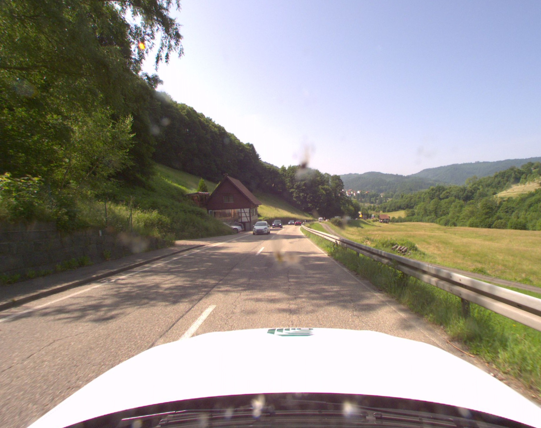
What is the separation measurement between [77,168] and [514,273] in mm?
61833

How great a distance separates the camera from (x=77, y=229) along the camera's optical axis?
974 centimetres

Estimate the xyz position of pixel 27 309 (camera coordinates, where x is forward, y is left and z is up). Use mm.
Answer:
(5439, 4450, -1744)

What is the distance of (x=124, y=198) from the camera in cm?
2493

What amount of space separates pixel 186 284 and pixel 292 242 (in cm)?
1298

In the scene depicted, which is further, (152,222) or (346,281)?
(152,222)

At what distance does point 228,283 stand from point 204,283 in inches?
24.0

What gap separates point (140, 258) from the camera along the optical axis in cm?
1192

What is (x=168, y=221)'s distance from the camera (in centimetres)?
2264

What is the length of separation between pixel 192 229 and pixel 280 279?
19245 mm

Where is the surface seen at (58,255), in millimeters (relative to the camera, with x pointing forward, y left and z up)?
(8799, 6298, -1232)

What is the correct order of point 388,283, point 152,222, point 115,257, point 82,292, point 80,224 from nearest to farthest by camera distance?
point 388,283 < point 82,292 < point 80,224 < point 115,257 < point 152,222

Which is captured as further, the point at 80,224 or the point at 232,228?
the point at 232,228

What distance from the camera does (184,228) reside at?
80.2ft

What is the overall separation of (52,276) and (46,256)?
0.59 meters

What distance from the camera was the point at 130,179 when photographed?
110ft

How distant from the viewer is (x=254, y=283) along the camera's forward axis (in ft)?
23.0

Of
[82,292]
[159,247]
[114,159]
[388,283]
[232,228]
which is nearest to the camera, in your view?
[388,283]

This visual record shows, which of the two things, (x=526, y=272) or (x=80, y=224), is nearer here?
(x=80, y=224)

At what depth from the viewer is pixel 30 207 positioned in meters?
8.03

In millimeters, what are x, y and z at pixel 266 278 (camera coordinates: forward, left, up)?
(7653, 91, -1742)

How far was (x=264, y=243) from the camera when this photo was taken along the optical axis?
1938 cm

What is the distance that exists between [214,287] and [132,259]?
6180 mm
